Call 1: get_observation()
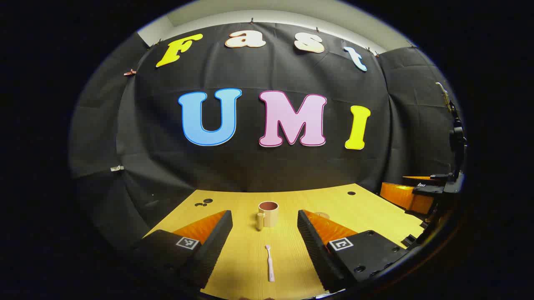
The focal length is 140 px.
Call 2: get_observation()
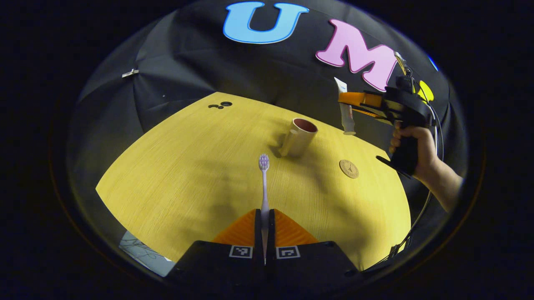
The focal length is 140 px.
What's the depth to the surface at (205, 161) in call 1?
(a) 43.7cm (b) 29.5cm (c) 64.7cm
c
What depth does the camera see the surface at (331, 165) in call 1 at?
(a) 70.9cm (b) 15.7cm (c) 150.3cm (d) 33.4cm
a
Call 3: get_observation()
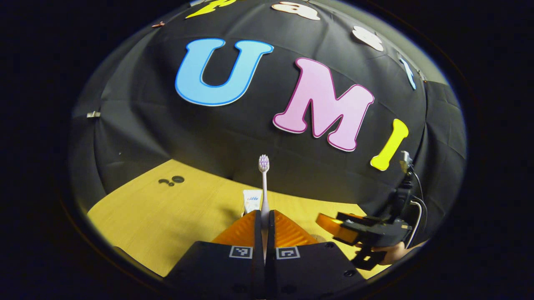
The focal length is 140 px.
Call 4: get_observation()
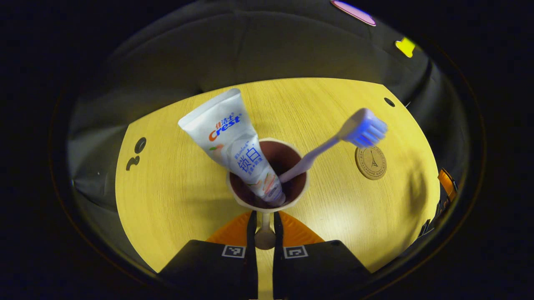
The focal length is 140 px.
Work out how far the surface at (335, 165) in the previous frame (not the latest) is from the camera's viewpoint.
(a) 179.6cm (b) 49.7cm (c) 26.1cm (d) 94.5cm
b
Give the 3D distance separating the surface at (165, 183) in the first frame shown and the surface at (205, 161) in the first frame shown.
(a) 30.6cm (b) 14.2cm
a
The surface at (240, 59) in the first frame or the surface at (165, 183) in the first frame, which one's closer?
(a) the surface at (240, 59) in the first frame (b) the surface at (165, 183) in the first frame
a
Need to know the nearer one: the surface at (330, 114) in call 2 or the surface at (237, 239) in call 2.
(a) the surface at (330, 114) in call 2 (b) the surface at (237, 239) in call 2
b
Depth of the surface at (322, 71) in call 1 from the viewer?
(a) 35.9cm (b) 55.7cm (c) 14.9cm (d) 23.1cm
b
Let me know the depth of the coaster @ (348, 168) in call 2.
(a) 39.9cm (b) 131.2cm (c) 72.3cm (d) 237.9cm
a
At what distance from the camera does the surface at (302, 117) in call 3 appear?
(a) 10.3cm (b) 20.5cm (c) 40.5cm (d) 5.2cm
c
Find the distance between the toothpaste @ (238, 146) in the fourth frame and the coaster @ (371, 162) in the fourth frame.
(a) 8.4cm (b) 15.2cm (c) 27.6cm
c
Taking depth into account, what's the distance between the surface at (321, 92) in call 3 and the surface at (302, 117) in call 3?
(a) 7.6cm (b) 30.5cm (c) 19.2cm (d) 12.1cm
d
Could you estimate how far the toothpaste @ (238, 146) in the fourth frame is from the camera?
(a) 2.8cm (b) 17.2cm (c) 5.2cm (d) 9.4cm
d
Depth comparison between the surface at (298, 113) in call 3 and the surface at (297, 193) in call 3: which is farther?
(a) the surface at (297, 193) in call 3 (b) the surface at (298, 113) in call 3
a
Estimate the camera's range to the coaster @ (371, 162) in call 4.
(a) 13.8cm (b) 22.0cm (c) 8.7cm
b
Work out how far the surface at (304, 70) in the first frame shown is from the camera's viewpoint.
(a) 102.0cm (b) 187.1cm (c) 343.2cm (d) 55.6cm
d
